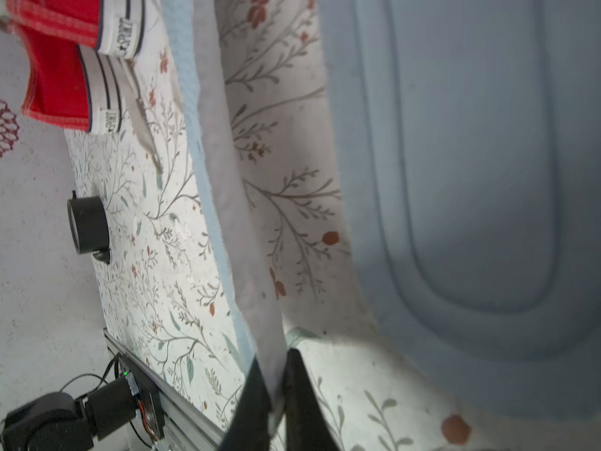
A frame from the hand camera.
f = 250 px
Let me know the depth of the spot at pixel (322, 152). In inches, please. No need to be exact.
4 in
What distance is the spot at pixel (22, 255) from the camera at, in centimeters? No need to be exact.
51 cm
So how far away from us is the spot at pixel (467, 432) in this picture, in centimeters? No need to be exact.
9 cm
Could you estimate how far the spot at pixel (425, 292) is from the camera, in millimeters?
83 mm
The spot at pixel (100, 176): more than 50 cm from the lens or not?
no
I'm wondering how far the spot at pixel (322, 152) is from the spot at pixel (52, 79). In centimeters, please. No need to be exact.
29 cm
